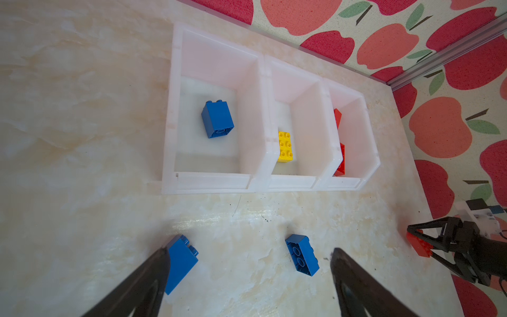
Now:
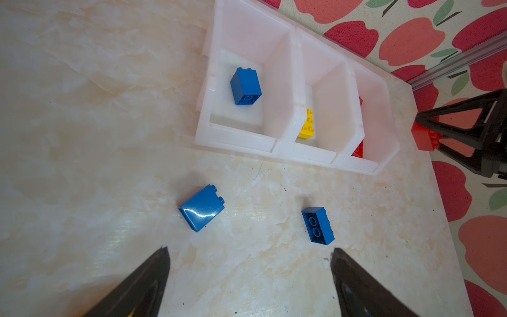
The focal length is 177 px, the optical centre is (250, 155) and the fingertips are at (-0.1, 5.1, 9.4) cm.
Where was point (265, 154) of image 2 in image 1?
[241, 191]
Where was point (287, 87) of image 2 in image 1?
[258, 120]
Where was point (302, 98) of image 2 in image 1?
[274, 132]
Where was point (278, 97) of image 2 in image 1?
[251, 128]
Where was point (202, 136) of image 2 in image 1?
[169, 186]
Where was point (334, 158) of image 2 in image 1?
[315, 182]
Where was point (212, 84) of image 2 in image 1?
[172, 136]
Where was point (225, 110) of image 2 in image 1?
[197, 145]
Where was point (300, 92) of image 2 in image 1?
[271, 126]
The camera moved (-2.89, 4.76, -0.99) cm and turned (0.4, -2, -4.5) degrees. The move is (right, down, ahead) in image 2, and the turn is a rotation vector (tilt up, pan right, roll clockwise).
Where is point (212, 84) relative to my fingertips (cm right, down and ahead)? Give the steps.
In image 1: (172, 136)
Lens distortion: small, but non-square pixels can throw off triangulation
Depth ~ 18.3 cm
Right of the camera ~ -3.8 cm
Down from the camera ~ -6.8 cm
From the fingertips = (right, down, depth) - fingertips = (-3.8, -6.8, 18.3) - (-0.1, 5.1, 9.4) = (-3.7, -11.9, 8.9) cm
Between the fingers? no
